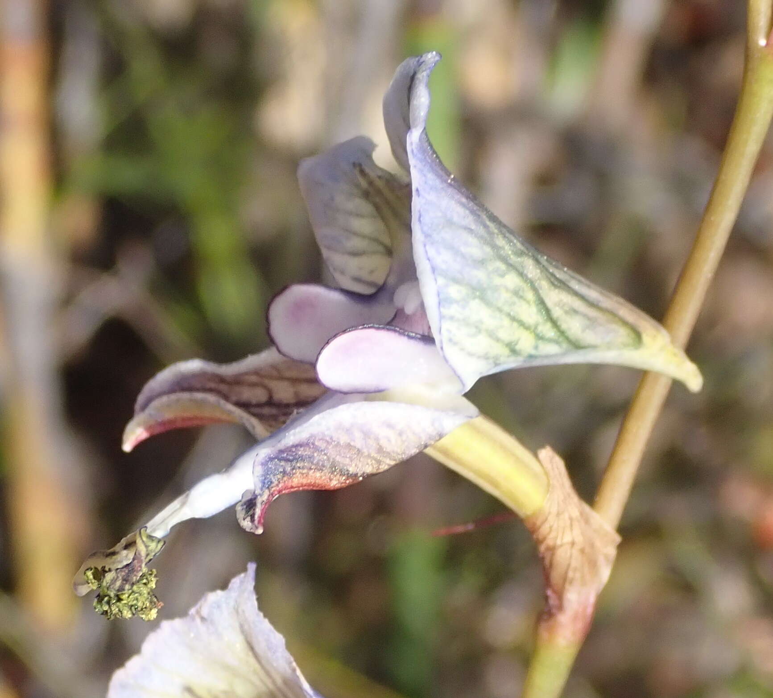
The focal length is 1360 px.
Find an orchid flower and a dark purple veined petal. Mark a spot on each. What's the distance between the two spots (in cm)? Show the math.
Orchid flower: at (377, 340), depth ≈ 6.8 cm
Dark purple veined petal: at (511, 280), depth ≈ 6.7 cm
Gap across the image ≈ 0.7 cm
Depth gap = 6.8 - 6.7 = 0.1 cm
Total distance = √(gap across the image² + depth gap²) = √(0.7² + 0.1²) = 0.7 cm
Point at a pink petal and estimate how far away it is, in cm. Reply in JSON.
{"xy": [382, 361], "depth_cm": 6.8}
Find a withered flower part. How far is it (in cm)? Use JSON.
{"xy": [123, 578], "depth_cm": 6.9}
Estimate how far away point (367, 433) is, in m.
0.065
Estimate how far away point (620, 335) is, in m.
0.069
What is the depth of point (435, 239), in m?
0.064
